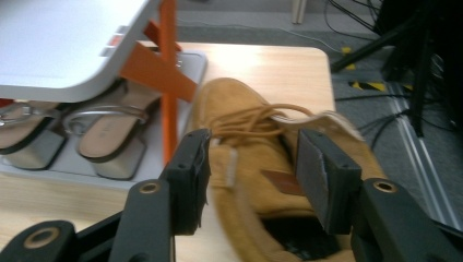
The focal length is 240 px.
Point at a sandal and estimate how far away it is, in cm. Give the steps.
Pixel: (111, 147)
Edge pixels: (68, 115), (136, 135)
Size in pixels = sqrt((136 - 68)^2 + (135 - 115)^2) = 71 px
Physical size ≈ 7.6 cm
Distance from the camera = focal length * physical size / size in pixels = 240 * 7.6 / 71 = 25.7 cm
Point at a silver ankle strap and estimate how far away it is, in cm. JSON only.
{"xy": [30, 111], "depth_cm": 26.5}
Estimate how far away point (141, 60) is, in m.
0.20
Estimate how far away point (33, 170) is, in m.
0.30
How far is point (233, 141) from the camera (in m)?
0.25
